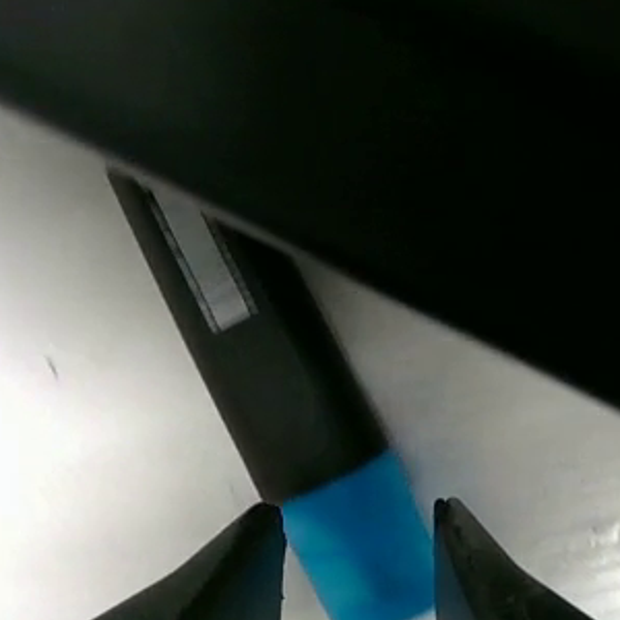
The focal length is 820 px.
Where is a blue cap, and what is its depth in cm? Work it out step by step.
Location: (356, 532)
Edges: (311, 578), (423, 524)
Size in pixels = √((423 - 311)² + (578 - 524)²) = 124 px
Actual size ≈ 2.5 cm
Distance = focal length × actual size / size in pixels = 820 × 2.5 / 124 = 16.5 cm
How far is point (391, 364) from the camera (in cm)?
16.6
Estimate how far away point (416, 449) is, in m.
0.169
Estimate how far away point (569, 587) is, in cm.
17.3
